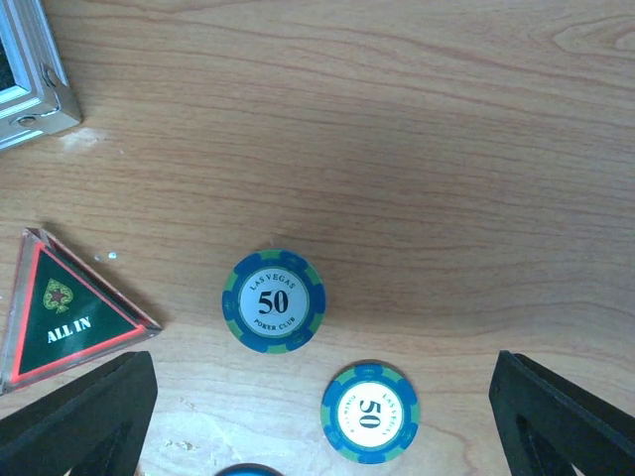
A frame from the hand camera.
distance from camera to the spot at (51, 413)?
Answer:
2.5 inches
Say the depth of the spot at (173, 59).
Answer:
6.6 inches
How far is the spot at (471, 276) from me, looking through this camera?
Answer:
6.3 inches
How far off is the spot at (566, 287) from the spot at (471, 276)?
Answer:
1.5 inches
Can you tell how far the spot at (77, 143) is from the camera?
Answer:
6.5 inches
How far is the spot at (568, 166) from me, looking through this camera?
Answer:
6.3 inches
what depth is the spot at (333, 380) at
Answer:
6.3 inches
